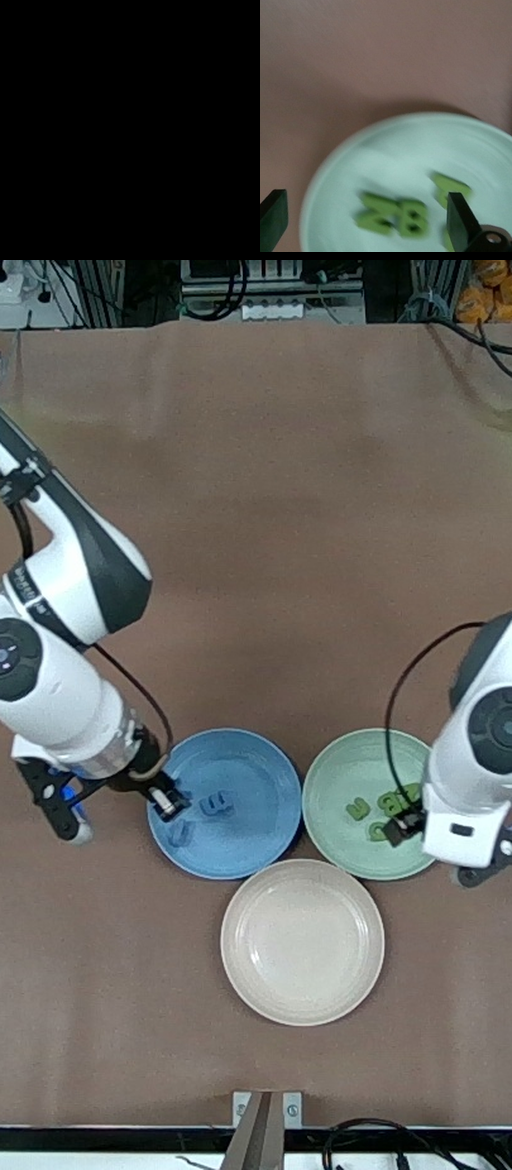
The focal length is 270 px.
How much more forward travel do the fingers need to be level with the green plate at 488,162? Answer in a sentence. Along where the gripper points, the separation between its tips and the green plate at 488,162 is 0.047 m.
What's the tool-frame vertical offset between the gripper's line and the green plate at 488,162? Answer in a sentence. In the wrist view, the vertical jog that puts the tool tip in line with the green plate at 488,162 is 0.011 m up.
What is the lateral distance, with direction, from the gripper tips to the green plate at 488,162? Answer in a sentence. The side offset from the fingertips to the green plate at 488,162 works out to 0.090 m to the right.
